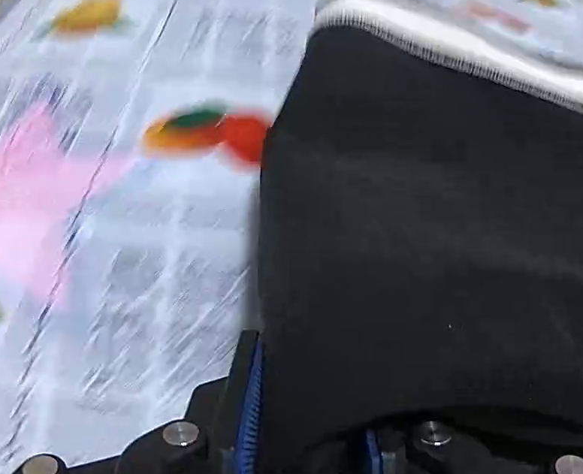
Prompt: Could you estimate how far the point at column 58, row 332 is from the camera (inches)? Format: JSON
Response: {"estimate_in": 6.6}

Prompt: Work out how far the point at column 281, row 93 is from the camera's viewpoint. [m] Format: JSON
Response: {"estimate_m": 0.284}

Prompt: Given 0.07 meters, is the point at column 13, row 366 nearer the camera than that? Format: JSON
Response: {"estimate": false}

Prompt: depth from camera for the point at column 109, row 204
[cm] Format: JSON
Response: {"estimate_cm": 21.2}

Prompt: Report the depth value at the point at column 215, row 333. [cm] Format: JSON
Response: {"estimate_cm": 18.1}

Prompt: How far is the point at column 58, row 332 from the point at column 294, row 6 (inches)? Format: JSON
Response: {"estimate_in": 12.4}

